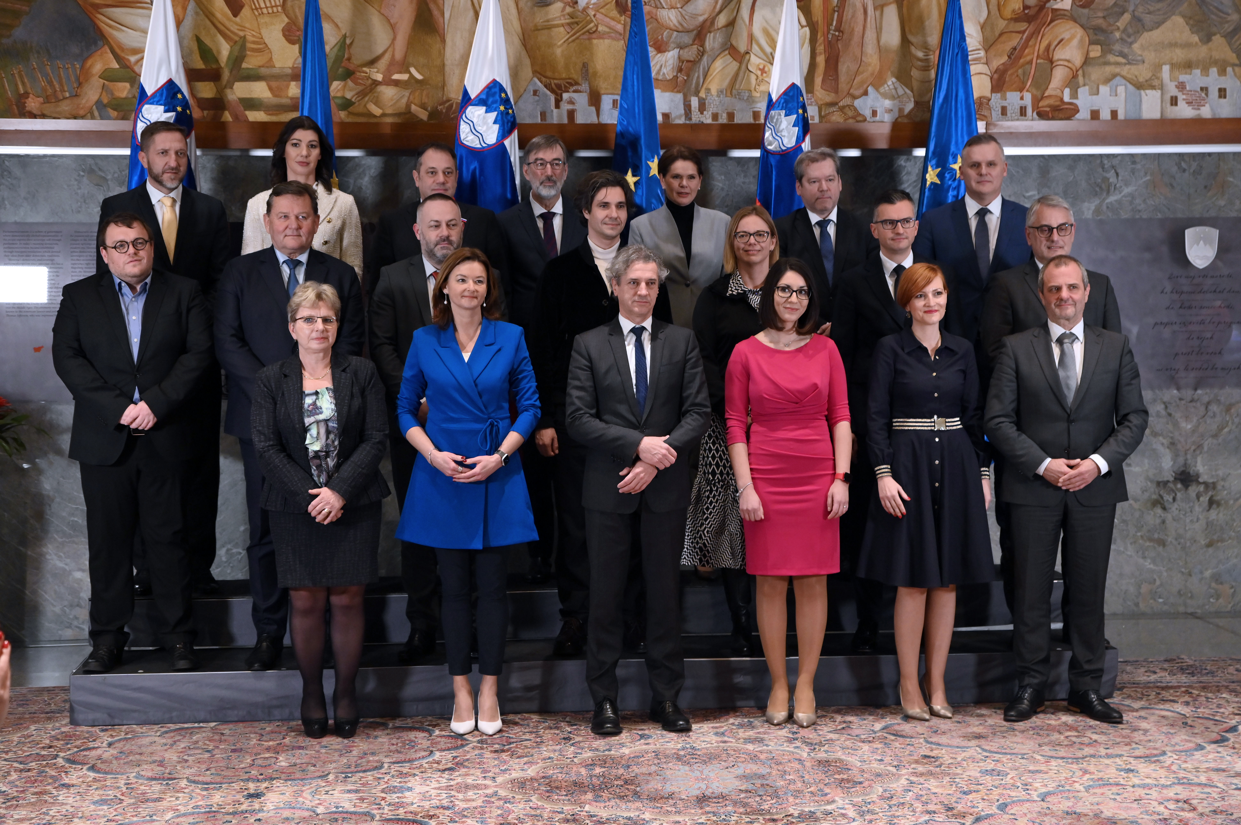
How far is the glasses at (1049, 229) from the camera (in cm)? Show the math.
Edge pixels: (1029, 227), (1073, 223)
Physical size ~ 17.7 cm
Size in pixels = sqrt((1073 - 1029)**2 + (227 - 223)**2) = 44 px
Focal length ~ 2070 px
Distance from the camera = focal length * physical size / size in pixels = 2070 * 17.7 / 44 = 832.7 cm
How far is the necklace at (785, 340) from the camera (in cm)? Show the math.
Edge pixels: (760, 339), (810, 338)
Physical size ~ 18.5 cm
Size in pixels = sqrt((810 - 760)**2 + (339 - 338)**2) = 50 px
Distance from the camera = focal length * physical size / size in pixels = 2070 * 18.5 / 50 = 765.9 cm
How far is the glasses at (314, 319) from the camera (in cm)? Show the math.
Edge pixels: (294, 320), (338, 320)
Physical size ~ 16.3 cm
Size in pixels = 338 - 294 = 44 px
Distance from the camera = focal length * physical size / size in pixels = 2070 * 16.3 / 44 = 766.8 cm
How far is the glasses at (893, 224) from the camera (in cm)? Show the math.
Edge pixels: (874, 223), (915, 220)
Physical size ~ 16.4 cm
Size in pixels = sqrt((915 - 874)**2 + (223 - 220)**2) = 41 px
Distance from the camera = focal length * physical size / size in pixels = 2070 * 16.4 / 41 = 828.0 cm
